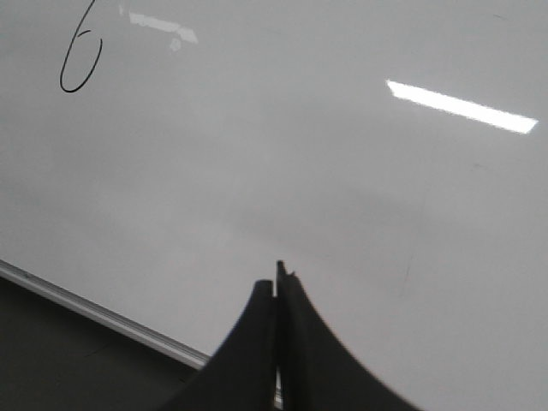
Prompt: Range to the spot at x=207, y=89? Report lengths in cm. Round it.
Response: 36 cm.

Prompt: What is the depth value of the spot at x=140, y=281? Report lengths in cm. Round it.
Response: 41 cm.

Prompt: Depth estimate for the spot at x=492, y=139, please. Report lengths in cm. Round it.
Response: 30 cm.

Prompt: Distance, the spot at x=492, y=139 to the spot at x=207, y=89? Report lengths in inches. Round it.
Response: 9 in.

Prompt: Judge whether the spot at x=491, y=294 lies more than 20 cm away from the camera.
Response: Yes.

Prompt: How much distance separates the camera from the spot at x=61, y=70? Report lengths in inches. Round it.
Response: 16 in.

